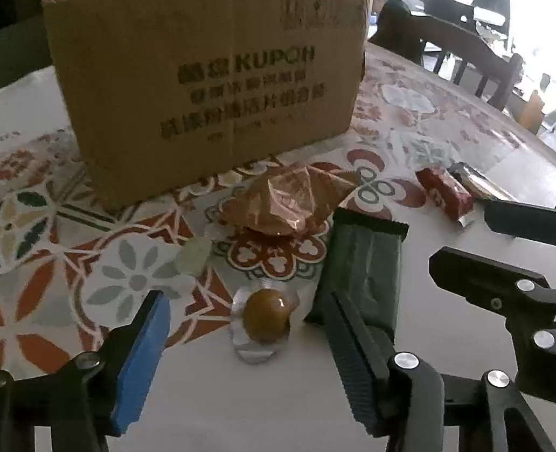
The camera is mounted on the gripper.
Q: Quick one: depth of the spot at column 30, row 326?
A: 14.9 cm
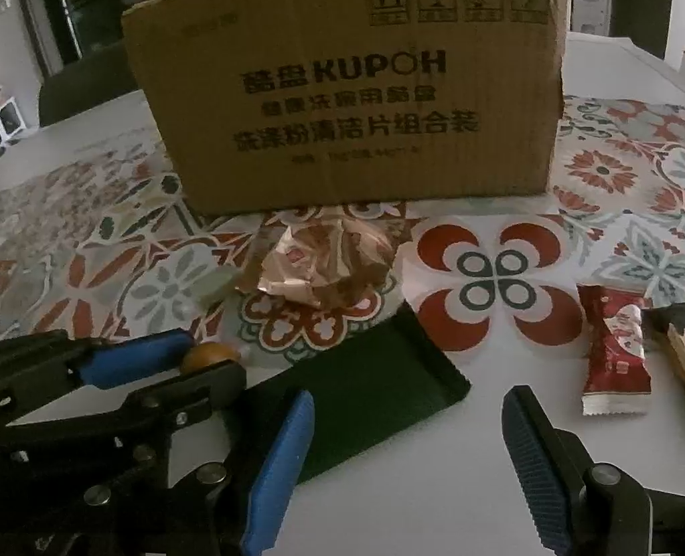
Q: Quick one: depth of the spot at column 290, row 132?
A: 21.4 cm
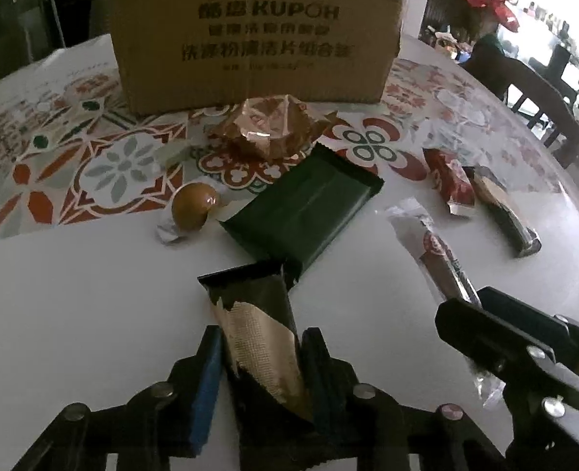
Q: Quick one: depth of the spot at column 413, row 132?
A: 24.1 cm
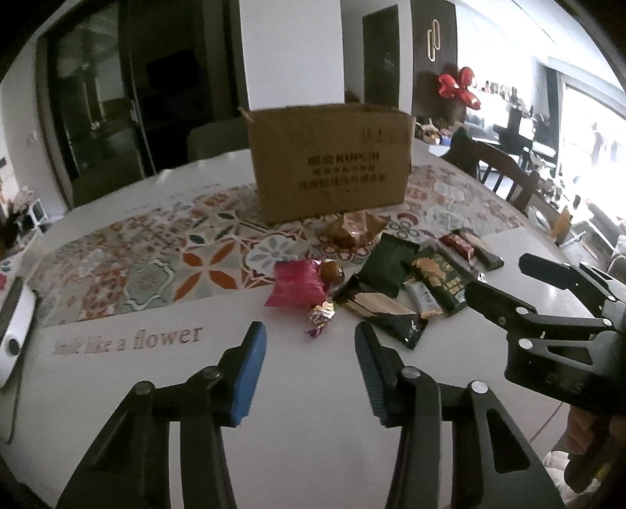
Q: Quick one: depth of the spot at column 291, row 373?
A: 18.4 cm
